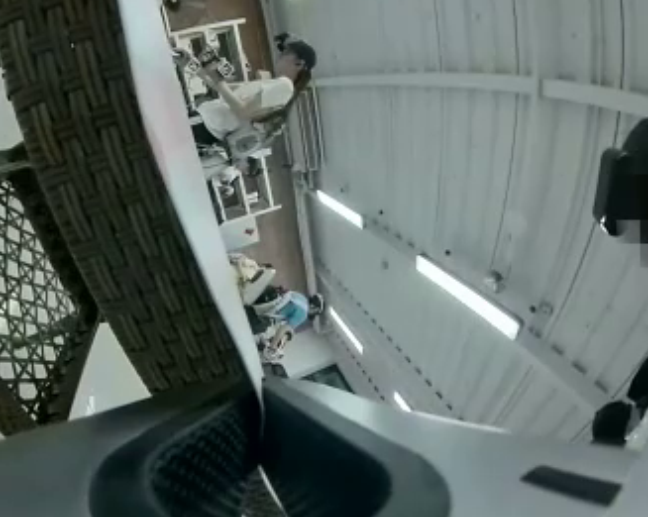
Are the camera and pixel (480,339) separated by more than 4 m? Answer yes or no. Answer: No.
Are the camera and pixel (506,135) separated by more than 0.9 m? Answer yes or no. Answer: Yes.
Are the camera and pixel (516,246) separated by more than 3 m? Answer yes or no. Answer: No.
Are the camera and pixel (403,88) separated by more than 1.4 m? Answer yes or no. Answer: Yes.
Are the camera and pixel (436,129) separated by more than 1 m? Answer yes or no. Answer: Yes.
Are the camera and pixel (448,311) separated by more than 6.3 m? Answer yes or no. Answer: No.
